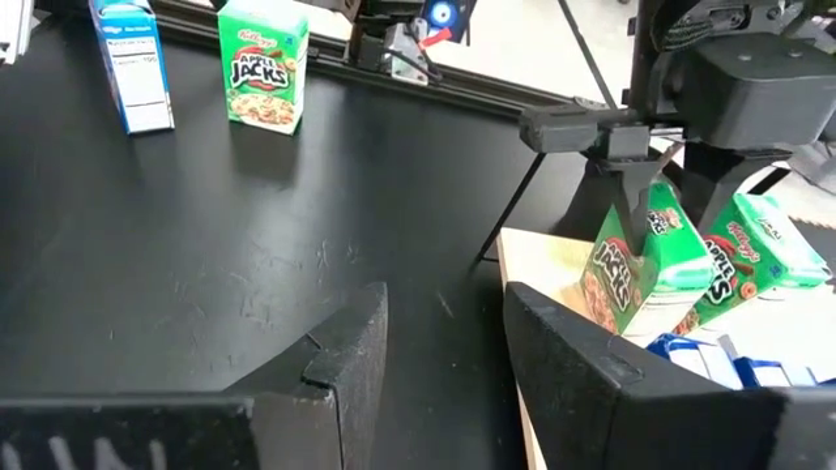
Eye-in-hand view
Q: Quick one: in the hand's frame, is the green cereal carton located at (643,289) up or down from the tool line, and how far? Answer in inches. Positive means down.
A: 2.8
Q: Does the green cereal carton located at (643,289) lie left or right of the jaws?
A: right
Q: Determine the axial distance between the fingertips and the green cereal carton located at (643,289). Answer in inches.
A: 5.7
